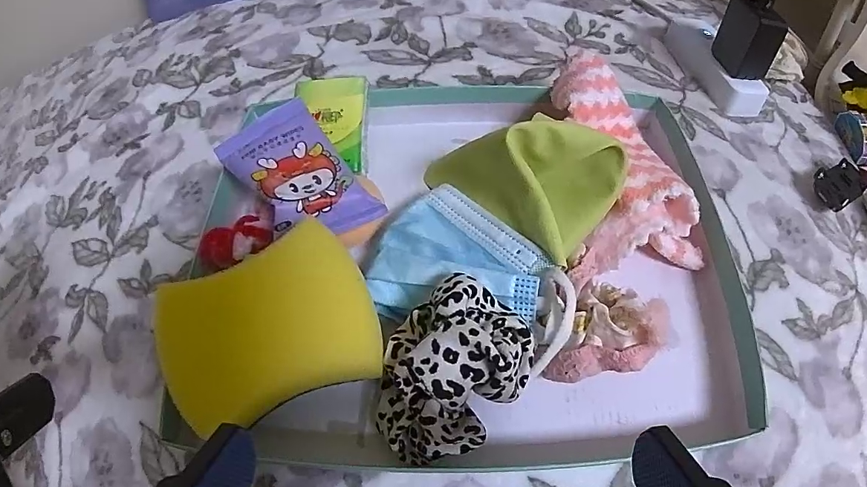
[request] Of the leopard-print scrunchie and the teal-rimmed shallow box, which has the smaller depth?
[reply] The leopard-print scrunchie.
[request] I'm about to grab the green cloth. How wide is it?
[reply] 7.3cm.
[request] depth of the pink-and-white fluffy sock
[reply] 21.3cm.
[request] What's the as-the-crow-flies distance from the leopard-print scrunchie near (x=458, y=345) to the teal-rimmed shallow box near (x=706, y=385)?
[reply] 14.5cm.
